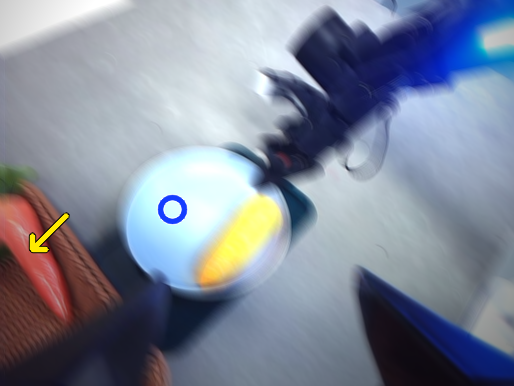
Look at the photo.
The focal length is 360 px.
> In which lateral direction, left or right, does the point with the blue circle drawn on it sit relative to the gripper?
Left.
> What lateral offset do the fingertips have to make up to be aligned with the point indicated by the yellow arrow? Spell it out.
Left by two hundred forty millimetres.
